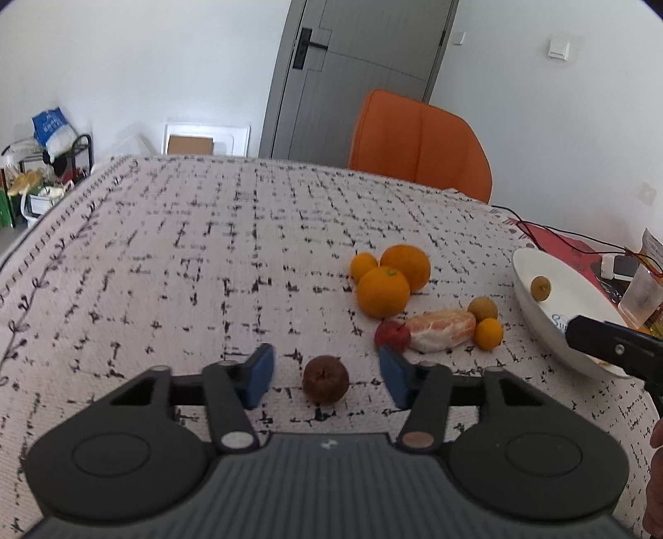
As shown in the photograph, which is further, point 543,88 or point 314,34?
point 314,34

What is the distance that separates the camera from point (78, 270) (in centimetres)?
17.4

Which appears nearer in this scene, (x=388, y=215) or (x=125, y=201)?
(x=125, y=201)

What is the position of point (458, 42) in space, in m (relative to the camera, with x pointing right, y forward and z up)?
(0.703, 1.202, 1.268)

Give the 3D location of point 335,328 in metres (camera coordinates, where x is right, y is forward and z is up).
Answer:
(0.004, 0.202, -0.034)

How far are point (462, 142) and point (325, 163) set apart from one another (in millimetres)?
1009

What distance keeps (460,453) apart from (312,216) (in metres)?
0.28

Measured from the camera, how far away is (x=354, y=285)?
0.24m

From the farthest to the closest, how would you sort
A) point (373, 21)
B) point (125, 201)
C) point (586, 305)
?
point (373, 21) → point (586, 305) → point (125, 201)

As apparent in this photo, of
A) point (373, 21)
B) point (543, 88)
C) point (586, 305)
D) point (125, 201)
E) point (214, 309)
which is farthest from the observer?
point (373, 21)

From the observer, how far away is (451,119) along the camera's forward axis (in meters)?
0.77

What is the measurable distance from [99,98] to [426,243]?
179.4 centimetres

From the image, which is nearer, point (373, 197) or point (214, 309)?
point (214, 309)

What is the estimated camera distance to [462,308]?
25.6 centimetres

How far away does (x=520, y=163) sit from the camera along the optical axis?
0.97m

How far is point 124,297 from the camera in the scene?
171 mm

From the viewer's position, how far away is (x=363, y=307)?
0.707ft

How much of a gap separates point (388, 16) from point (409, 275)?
168.7 cm

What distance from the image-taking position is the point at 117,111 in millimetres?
1180

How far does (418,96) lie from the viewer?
150.6 cm

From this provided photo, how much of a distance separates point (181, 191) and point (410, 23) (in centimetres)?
168.6

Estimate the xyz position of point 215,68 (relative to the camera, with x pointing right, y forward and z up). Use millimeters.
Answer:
(-569, 1211, 1042)

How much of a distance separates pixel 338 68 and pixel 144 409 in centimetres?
169.4
